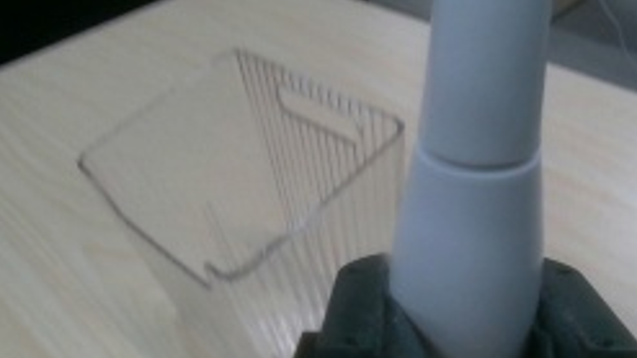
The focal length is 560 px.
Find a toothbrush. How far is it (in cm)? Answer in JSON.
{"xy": [473, 212], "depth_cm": 7.8}
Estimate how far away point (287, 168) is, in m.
0.28
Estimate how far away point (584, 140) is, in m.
0.39
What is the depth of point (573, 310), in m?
0.08
